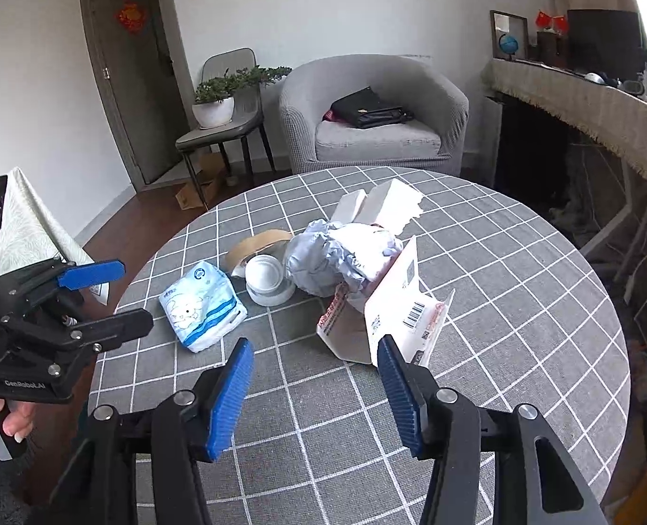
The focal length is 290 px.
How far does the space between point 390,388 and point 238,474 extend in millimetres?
109

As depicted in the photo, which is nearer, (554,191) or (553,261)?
(553,261)

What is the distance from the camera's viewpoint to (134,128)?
185.1 cm

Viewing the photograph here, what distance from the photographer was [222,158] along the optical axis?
65.78 inches

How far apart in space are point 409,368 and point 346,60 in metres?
1.53

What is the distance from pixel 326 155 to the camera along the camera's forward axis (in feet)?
3.30

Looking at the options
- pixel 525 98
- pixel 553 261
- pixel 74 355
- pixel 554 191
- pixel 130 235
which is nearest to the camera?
pixel 74 355

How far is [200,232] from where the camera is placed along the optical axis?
12.67 inches

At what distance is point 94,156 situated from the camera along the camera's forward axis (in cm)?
153.8

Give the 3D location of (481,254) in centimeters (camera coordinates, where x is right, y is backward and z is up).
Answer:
(14.5, -23.6, 0.8)

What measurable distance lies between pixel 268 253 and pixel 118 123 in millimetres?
2408

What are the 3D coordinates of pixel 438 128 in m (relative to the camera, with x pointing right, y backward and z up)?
(0.447, -0.966, 0.519)

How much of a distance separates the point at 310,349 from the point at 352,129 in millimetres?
1080

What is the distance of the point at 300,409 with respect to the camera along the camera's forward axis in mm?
157

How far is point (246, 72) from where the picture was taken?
1.22 m

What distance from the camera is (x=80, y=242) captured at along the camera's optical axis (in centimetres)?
149.9

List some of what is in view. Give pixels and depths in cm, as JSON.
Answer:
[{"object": "brown tape roll", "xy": [257, 241], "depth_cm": 24.0}, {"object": "blue-and-white tissue pack", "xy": [203, 309], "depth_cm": 20.6}, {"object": "open red-and-white SanDisk carton", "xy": [391, 307], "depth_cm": 17.1}, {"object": "grey checked cloth", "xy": [316, 443], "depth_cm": 13.9}, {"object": "grey armchair", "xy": [378, 143], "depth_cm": 97.0}, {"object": "white plastic tub", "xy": [269, 281], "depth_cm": 23.0}]

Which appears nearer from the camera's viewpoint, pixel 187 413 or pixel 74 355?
pixel 187 413
